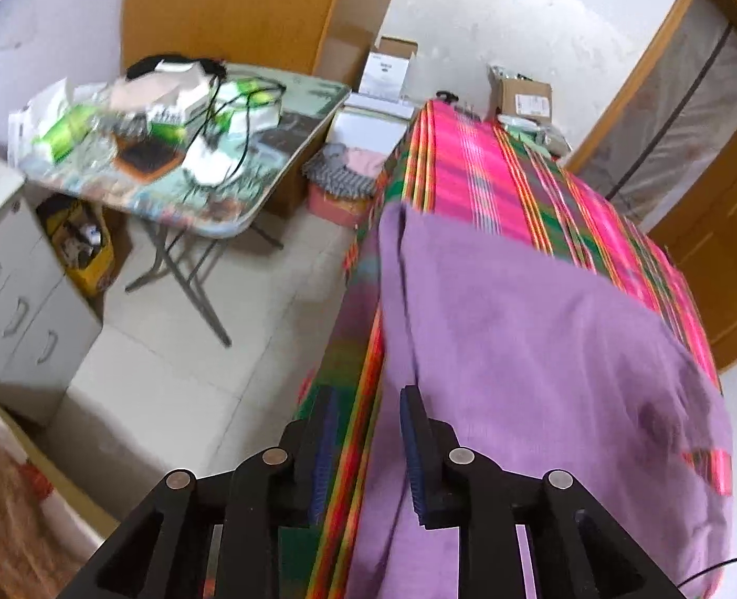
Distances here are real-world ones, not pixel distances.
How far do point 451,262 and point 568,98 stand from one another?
1.299 meters

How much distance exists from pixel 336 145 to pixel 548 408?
43.78 inches

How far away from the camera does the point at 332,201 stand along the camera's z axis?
44.86 inches

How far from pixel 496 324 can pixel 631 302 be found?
243 mm

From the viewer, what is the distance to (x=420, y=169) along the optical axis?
310 mm

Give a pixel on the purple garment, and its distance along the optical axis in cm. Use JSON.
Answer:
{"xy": [532, 349], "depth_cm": 19.8}

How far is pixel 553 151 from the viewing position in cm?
94.1

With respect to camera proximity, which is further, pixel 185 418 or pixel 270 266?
pixel 270 266

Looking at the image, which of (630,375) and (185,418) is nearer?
(630,375)

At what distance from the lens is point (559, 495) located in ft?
0.180

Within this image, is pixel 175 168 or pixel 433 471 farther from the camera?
pixel 175 168

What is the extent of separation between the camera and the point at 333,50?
72.4 centimetres

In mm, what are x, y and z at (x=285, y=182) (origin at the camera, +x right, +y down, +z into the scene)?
(-286, -402, 1041)

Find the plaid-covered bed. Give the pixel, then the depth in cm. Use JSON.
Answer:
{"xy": [485, 170], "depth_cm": 36.2}

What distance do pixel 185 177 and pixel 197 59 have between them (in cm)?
36.4

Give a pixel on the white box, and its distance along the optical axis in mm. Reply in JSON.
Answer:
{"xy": [386, 72], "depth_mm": 996}

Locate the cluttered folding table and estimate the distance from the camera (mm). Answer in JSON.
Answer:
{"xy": [249, 197], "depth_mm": 398}

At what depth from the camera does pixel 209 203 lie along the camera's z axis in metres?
0.375

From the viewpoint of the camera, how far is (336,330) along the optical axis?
0.640 feet

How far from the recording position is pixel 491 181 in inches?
13.76

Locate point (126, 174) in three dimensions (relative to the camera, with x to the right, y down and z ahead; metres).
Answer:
(-0.360, -0.191, 0.357)
